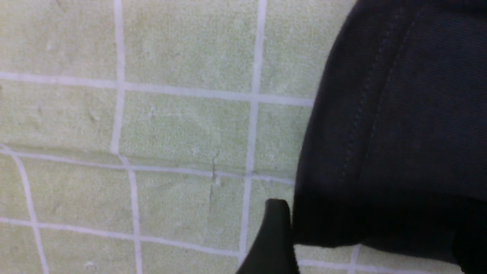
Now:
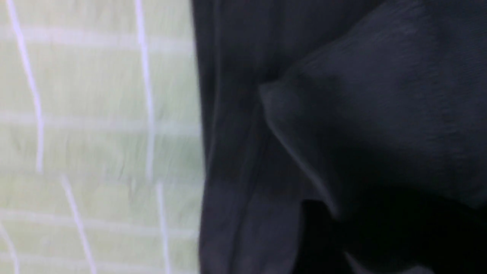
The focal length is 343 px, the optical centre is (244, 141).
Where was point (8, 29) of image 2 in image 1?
out of view
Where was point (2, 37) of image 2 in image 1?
out of view
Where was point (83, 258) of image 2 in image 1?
out of view
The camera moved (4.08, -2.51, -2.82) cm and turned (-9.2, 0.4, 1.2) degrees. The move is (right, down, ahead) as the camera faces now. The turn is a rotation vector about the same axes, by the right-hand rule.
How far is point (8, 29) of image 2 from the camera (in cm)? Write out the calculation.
Match in image 1: out of view, so can't triangulate
Depth by eye: about 12.8 cm
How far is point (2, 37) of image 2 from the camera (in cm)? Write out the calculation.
Match in image 1: out of view, so can't triangulate
Depth by eye: about 13.0 cm
